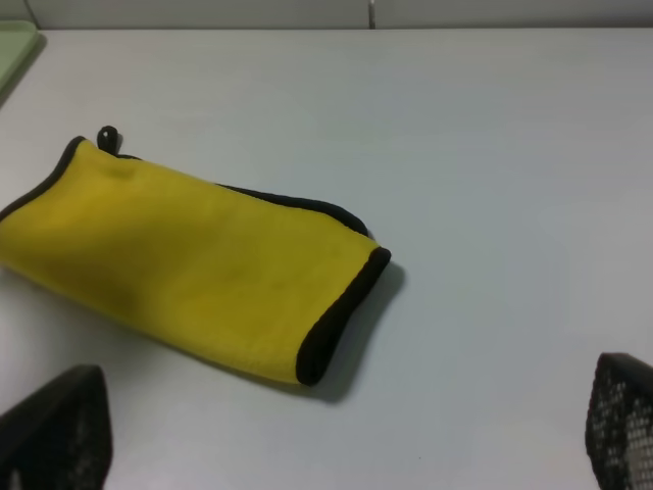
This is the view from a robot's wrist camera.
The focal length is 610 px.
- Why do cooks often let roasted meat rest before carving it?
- Resting helps the meat hold on to its juices when it is cut.
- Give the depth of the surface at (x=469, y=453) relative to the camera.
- 33.0 cm
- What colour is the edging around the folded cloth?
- Black or very dark
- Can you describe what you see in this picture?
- A folded cloth lies on a smooth pale surface, with parts of dark gripper fingers showing at the lower corners and a bit of a green object at the upper left.
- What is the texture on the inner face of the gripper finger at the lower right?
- It has a bumpy, grid-like texture.
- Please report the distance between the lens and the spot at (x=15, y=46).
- 63.0 cm
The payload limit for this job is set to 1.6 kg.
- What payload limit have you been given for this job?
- The payload limit is 1.6 kg.
